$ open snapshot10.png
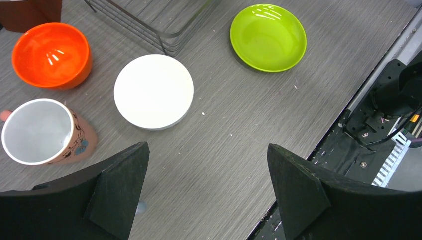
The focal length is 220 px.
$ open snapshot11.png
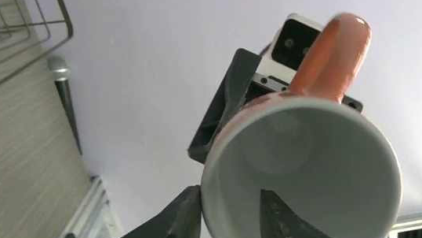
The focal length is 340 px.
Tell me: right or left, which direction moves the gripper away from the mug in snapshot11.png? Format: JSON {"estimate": "left"}
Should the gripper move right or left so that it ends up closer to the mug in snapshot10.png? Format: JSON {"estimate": "left"}
